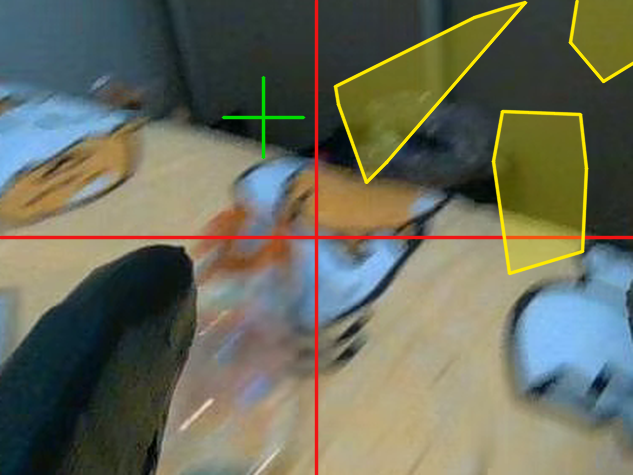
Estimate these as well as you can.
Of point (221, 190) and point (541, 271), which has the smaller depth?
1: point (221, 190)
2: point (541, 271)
2
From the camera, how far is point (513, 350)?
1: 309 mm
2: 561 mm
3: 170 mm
1
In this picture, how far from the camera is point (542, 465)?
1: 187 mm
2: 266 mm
2
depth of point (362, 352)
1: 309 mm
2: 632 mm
1
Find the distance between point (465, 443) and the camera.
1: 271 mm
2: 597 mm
1
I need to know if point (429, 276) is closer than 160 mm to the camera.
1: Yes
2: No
2
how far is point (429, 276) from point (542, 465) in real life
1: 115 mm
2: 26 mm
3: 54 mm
1
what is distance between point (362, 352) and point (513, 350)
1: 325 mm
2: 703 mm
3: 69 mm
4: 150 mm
3
